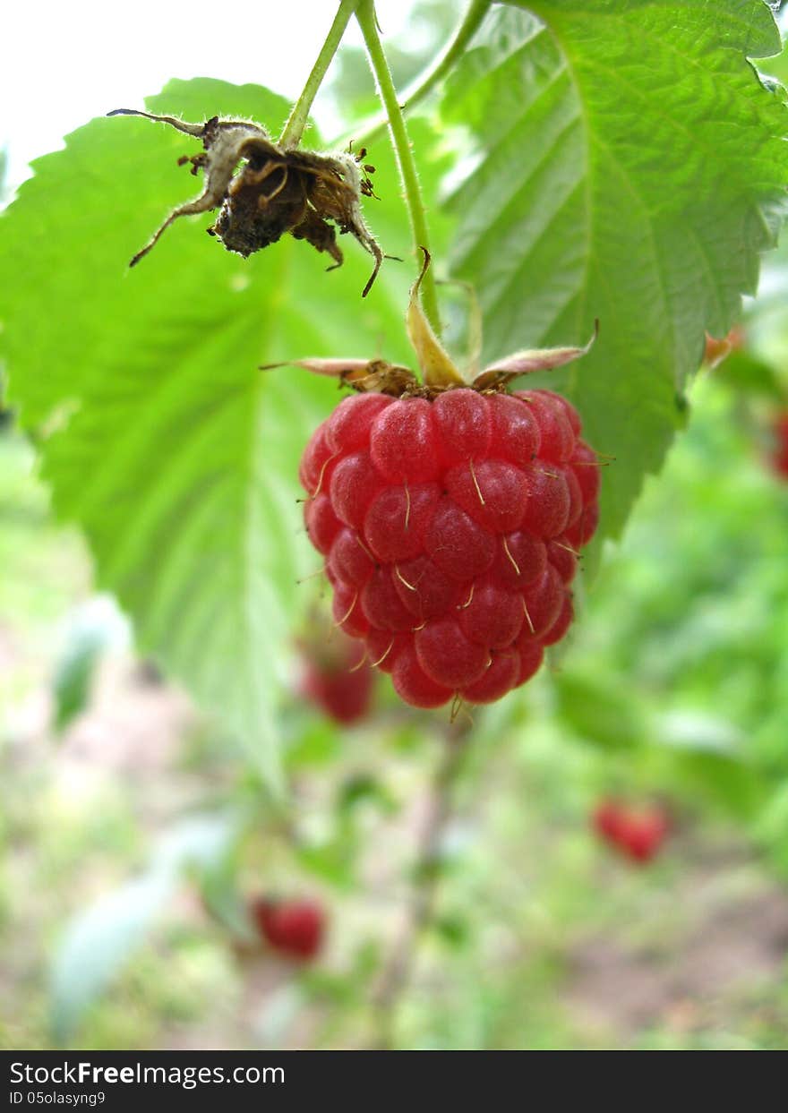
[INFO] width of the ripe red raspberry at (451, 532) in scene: 2 cm
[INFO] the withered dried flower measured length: 2 cm
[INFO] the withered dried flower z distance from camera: 9 cm
